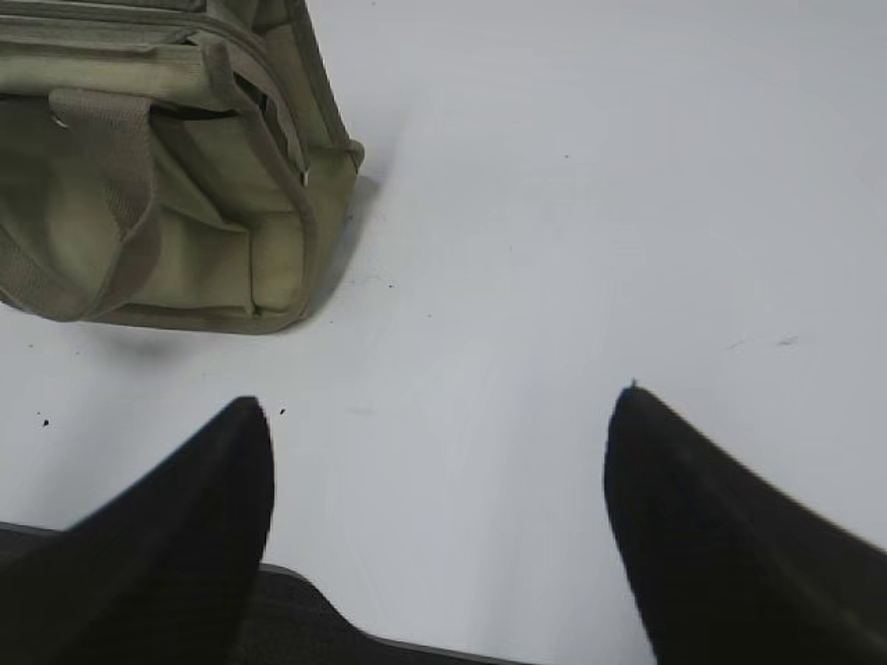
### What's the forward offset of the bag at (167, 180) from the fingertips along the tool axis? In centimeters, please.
24.5 cm

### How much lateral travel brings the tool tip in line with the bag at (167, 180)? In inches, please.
left: 5.2 in

